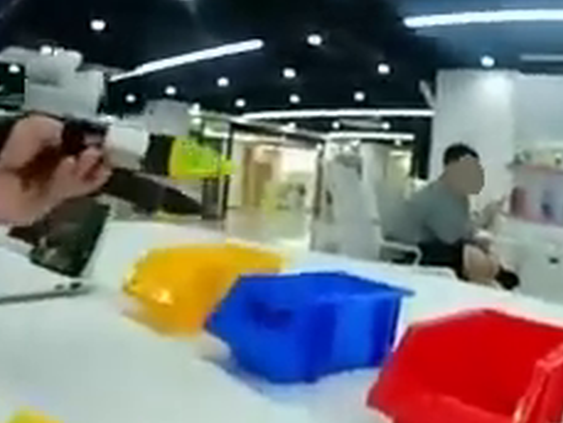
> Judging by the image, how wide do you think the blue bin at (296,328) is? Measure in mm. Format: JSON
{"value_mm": 178}
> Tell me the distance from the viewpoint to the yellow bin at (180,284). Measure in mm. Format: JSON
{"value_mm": 574}
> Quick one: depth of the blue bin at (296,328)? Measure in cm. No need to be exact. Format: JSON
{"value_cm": 43}
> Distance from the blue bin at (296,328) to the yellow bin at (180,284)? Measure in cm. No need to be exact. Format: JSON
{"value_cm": 19}
